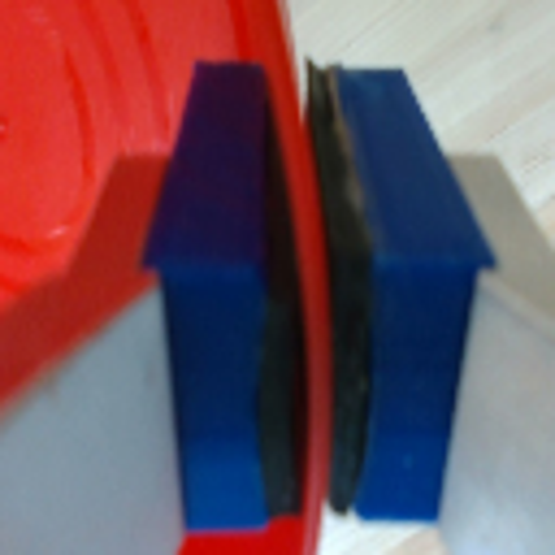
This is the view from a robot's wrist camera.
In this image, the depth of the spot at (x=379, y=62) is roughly 21.9 cm.
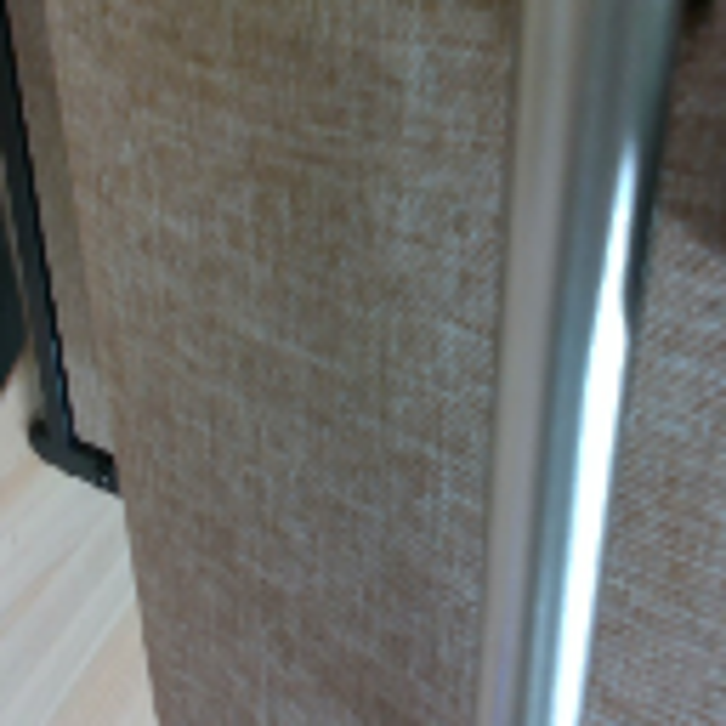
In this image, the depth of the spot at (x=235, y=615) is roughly 14.8 cm.
